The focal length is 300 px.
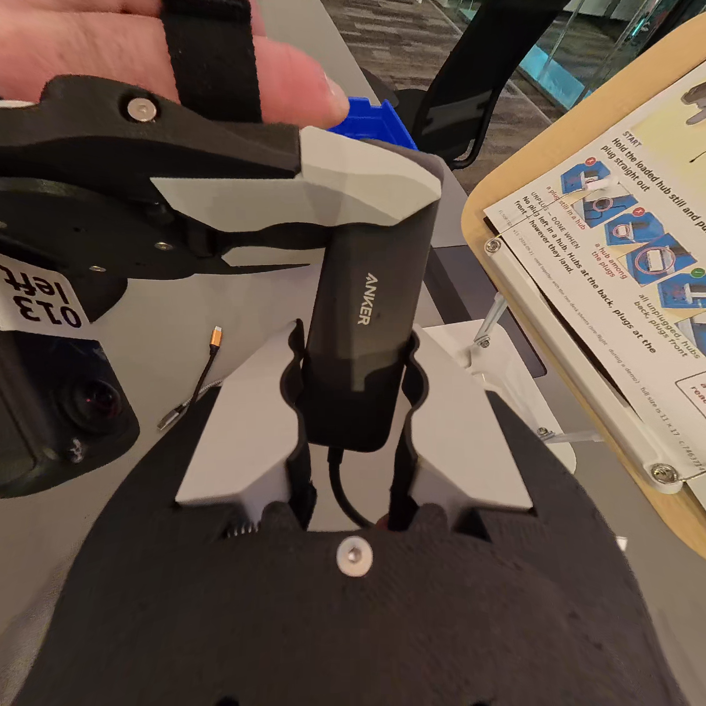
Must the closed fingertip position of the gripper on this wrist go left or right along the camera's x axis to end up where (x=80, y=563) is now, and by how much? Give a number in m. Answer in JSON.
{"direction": "left", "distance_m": 0.048}

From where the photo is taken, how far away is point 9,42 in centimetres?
7.2

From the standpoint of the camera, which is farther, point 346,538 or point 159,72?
point 159,72

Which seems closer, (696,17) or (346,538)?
(346,538)

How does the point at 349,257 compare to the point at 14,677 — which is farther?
the point at 14,677

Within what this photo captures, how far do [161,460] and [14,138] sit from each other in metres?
0.079

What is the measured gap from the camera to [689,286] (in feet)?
0.638

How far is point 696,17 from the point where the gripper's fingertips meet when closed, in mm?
344

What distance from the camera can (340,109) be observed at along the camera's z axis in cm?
9.7

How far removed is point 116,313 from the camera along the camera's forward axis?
0.356 metres

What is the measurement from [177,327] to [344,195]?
13.47 inches

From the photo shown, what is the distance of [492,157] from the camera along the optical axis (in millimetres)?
2137

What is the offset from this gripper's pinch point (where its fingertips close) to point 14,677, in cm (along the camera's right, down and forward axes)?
(-24.4, 24.8, 6.0)

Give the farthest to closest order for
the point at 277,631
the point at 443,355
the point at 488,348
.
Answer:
the point at 488,348
the point at 443,355
the point at 277,631

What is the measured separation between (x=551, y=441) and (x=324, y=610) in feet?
1.211

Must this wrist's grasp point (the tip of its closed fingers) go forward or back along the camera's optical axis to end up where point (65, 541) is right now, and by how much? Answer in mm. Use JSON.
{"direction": "forward", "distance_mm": 99}

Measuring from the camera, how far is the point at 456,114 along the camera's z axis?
1.121 meters

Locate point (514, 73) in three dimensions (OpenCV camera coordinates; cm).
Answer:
(162.5, -280.8, 297.8)

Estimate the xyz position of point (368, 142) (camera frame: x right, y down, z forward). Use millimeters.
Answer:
(6, -76, 107)

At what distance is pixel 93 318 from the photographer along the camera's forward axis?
344 mm

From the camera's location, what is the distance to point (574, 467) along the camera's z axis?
357mm

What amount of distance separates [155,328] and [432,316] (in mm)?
363

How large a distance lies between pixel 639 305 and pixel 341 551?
260mm

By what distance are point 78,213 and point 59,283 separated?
4.8 centimetres

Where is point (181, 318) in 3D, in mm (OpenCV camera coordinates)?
(-212, -43, 367)

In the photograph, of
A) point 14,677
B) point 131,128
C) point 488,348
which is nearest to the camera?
point 131,128

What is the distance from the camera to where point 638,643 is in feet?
0.144
